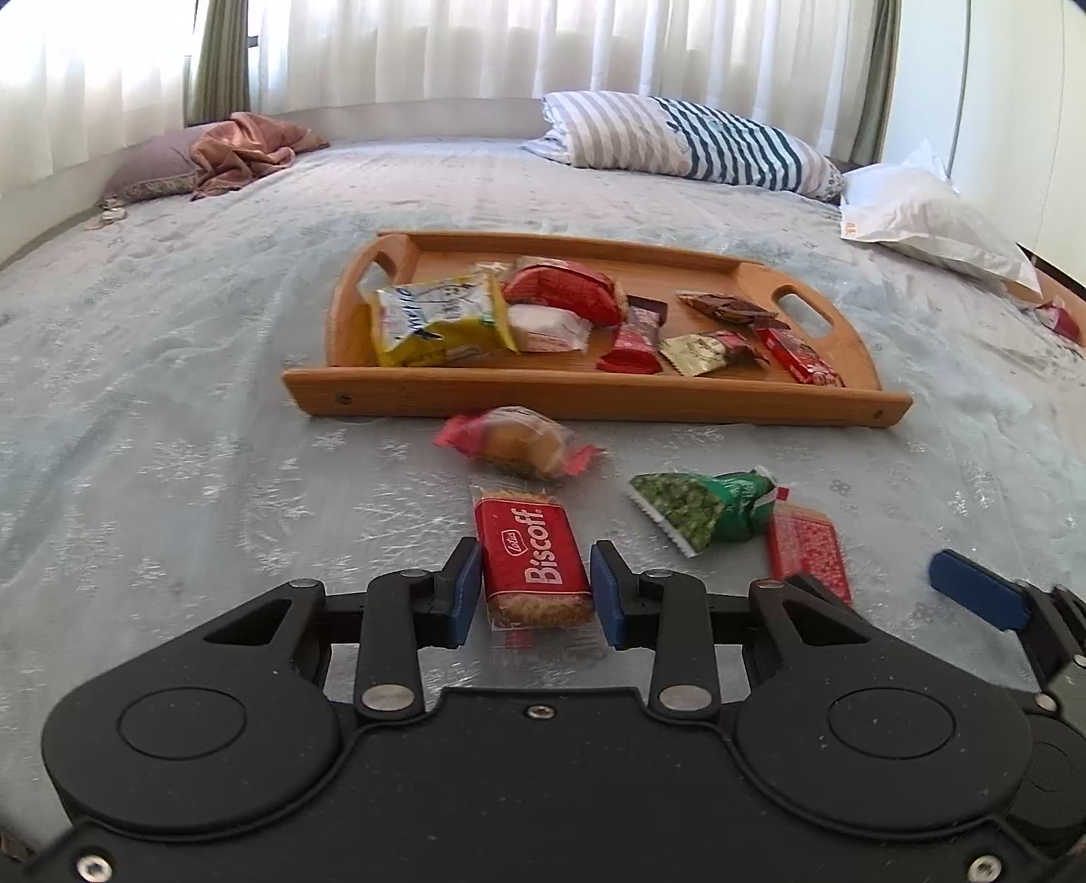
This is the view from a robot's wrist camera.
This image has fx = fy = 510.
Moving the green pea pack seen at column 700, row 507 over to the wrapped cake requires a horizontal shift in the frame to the left.
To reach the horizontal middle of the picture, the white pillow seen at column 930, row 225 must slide left.
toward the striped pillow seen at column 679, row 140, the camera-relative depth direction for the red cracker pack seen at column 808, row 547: farther
